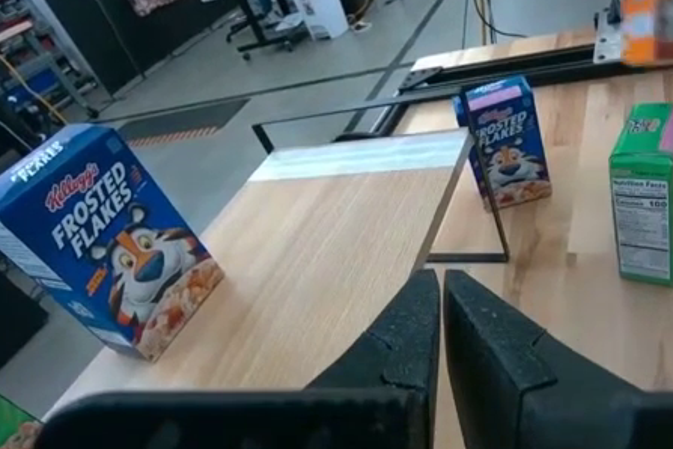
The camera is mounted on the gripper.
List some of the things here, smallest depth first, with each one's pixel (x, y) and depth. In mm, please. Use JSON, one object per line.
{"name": "wooden board", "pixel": [318, 241], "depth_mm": 327}
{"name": "blue cereal box", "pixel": [502, 113], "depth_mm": 451}

